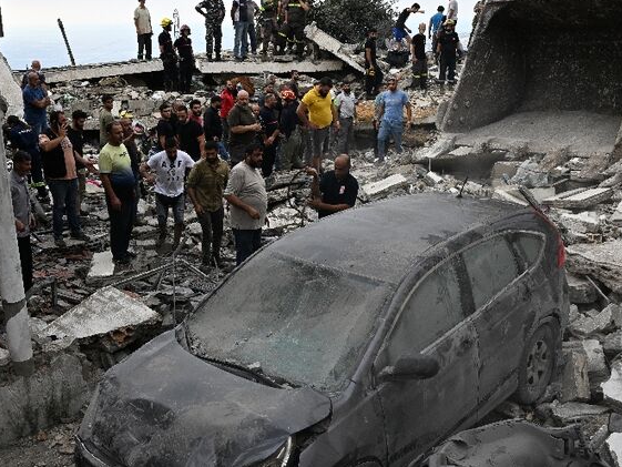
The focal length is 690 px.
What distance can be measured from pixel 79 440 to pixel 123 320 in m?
2.22

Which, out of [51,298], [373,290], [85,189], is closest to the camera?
[373,290]

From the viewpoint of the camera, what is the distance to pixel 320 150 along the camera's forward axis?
473 inches

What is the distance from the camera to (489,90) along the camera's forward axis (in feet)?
35.6

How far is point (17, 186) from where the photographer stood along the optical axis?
6.54 meters

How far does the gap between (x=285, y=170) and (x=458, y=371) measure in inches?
313

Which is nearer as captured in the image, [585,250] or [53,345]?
[53,345]

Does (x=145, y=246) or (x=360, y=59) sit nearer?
(x=145, y=246)

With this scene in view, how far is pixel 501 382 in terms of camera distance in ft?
16.0

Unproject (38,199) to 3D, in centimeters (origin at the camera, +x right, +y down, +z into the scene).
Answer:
(-412, -52, 1014)

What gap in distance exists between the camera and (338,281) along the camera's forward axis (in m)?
4.43

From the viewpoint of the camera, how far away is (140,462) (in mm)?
3553

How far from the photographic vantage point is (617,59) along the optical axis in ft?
33.7

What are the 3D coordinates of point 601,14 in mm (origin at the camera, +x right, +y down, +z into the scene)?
(4034, -3046, 9879)

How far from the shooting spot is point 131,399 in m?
3.91

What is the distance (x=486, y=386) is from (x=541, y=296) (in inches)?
36.1

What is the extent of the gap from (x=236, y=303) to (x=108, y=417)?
44.8 inches

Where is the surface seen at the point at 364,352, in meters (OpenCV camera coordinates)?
(0.30, 0.68, 3.96)

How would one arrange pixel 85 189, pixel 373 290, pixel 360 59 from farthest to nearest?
1. pixel 360 59
2. pixel 85 189
3. pixel 373 290

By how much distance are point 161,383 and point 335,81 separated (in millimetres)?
16004

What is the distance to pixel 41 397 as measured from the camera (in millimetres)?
5319

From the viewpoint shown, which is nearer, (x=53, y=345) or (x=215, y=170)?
(x=53, y=345)

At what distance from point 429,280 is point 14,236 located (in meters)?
3.06
